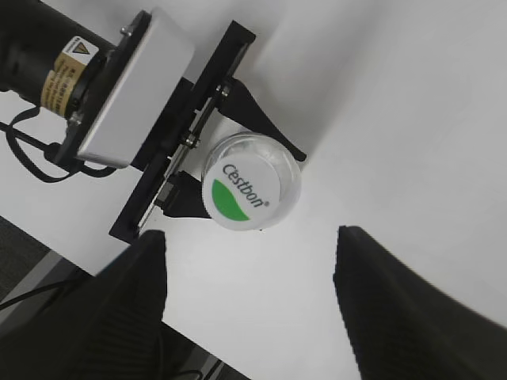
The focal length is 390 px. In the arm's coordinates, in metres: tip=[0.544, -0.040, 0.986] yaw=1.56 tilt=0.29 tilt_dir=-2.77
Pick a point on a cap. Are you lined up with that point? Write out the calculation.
Cap: at (247, 192)
Where the gripper would land: (257, 233)
Offset right in the picture ≈ -0.003 m
Offset up in the picture ≈ 0.016 m
Picture right, in the arm's axes = (cos(yaw), sin(yaw)) = (cos(1.56), sin(1.56)) = (0.011, 1.000)
Picture up, in the arm's axes = (-sin(yaw), cos(yaw)) = (-1.000, 0.011)
Move = offset right × picture right + offset up × picture up = -0.003 × (0.011, 1.000) + 0.016 × (-1.000, 0.011) = (-0.016, -0.003) m
Goal = tip + move = (0.544, -0.040) + (-0.016, -0.003) = (0.528, -0.043) m
Distance to move = √((-0.016)² + (-0.003)²) = 0.016 m
Lined up (within 0.02 m)? 0.016 < 0.02, so yes
